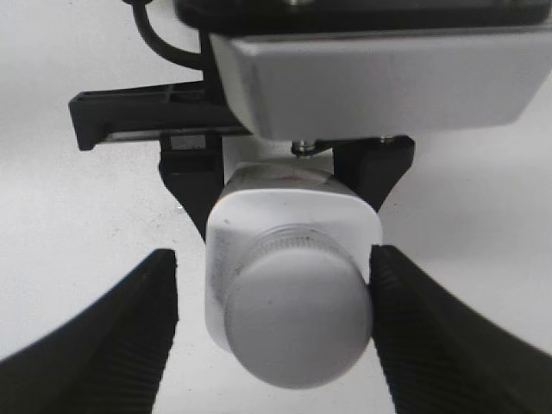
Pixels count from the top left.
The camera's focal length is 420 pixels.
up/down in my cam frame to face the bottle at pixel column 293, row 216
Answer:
Shift up.
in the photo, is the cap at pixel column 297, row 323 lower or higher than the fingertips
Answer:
The cap at pixel column 297, row 323 is lower in the photo.
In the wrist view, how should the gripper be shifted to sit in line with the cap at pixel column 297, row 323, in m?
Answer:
It needs 0.005 m to the right and 0.000 m down.
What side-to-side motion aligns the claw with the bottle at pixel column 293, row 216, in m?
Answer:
Roughly 0.006 m to the right.
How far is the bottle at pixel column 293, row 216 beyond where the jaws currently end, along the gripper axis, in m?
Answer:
Estimated 0.014 m.
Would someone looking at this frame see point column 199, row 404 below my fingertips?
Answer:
Yes.
